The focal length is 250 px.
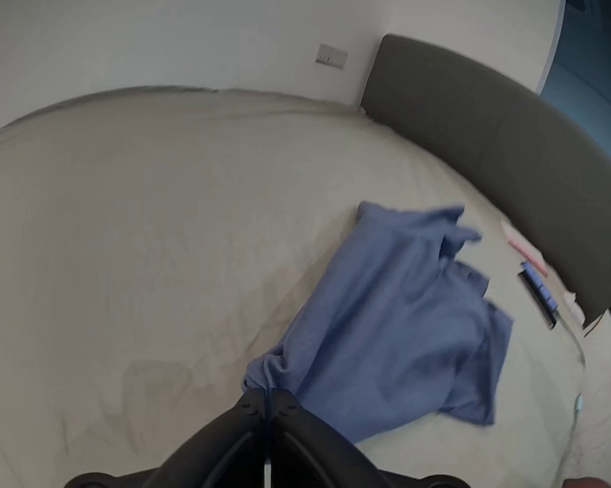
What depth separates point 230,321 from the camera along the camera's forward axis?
7.81 inches

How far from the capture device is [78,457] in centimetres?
7.5

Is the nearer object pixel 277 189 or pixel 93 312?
pixel 93 312

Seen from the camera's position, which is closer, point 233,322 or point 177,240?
point 233,322

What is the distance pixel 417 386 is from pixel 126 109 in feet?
2.901

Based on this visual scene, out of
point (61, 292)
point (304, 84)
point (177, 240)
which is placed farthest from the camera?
point (304, 84)

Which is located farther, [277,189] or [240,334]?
[277,189]

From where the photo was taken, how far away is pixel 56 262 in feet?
0.578

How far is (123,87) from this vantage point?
2.237 feet

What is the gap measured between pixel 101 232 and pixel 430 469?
1.353 feet

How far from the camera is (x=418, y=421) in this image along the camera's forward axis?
0.573 feet

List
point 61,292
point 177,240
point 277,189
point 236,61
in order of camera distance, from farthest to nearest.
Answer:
point 236,61
point 277,189
point 177,240
point 61,292

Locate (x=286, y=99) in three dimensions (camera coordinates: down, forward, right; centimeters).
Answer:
(-60.3, 95.1, -5.9)

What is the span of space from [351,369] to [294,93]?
1.253 meters

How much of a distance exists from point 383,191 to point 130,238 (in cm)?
43.9

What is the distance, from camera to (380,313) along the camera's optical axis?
0.201m

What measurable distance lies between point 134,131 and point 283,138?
337mm

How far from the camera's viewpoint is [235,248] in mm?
263

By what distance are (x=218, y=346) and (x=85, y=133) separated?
0.613m

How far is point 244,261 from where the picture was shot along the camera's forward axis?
9.94 inches

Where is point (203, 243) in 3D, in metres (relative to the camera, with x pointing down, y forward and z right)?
(-0.003, 0.255, -0.108)

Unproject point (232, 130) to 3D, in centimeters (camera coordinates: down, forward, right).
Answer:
(-26.4, 52.9, -15.6)

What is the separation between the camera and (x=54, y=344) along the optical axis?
4.86 inches
